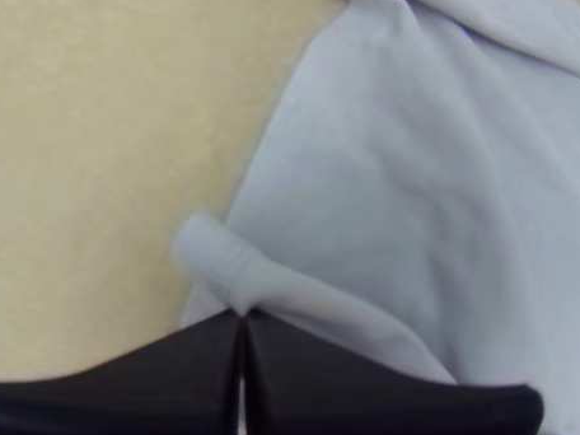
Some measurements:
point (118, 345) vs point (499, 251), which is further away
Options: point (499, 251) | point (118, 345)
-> point (499, 251)
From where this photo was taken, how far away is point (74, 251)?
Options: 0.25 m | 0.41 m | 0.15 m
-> 0.15 m
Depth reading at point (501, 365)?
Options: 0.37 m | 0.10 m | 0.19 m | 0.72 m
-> 0.19 m
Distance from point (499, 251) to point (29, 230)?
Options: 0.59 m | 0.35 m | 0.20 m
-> 0.20 m
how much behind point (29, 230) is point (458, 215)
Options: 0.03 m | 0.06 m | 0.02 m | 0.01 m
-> 0.03 m
